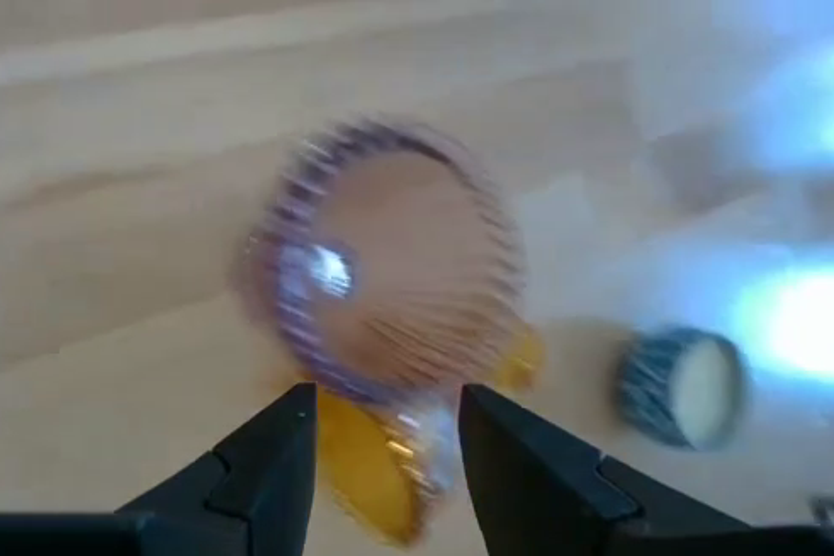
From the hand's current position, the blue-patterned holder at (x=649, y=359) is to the right.
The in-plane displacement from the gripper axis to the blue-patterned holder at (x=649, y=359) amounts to 0.143 metres to the right and 0.058 metres down.
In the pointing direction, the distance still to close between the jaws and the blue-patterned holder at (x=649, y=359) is 0.148 metres.
